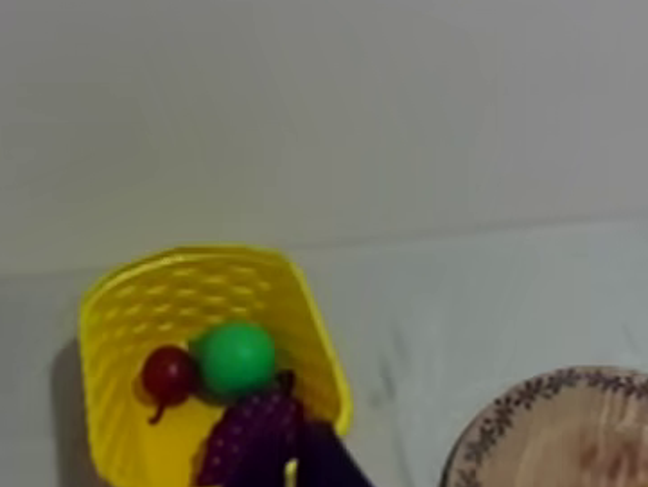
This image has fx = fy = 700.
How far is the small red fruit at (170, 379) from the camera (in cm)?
60.2
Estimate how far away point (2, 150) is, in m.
0.631
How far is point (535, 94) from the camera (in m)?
0.665
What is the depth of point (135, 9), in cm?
56.4
